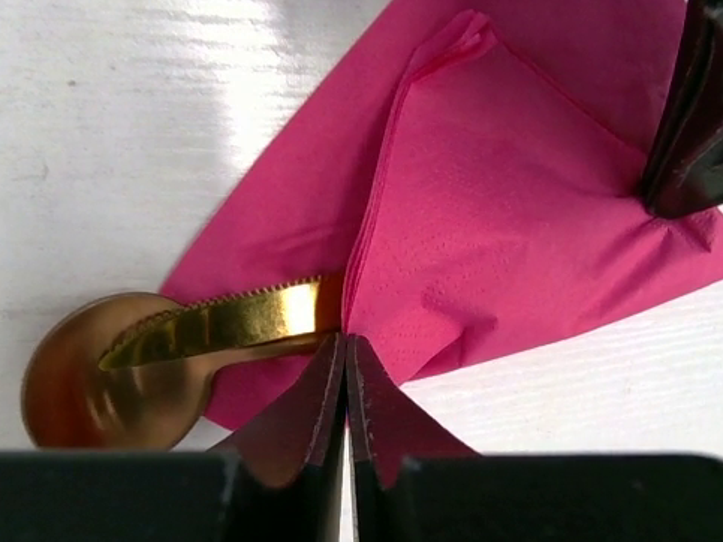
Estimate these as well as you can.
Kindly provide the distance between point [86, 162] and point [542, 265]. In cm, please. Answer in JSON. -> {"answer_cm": 14.0}
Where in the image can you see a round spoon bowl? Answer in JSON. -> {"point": [78, 390]}
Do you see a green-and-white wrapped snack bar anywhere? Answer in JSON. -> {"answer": false}
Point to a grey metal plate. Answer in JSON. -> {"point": null}
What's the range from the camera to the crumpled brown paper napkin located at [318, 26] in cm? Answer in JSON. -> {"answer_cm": null}
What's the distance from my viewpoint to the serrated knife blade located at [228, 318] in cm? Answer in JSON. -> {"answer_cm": 16.5}
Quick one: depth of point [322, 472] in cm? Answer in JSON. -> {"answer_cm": 6.9}
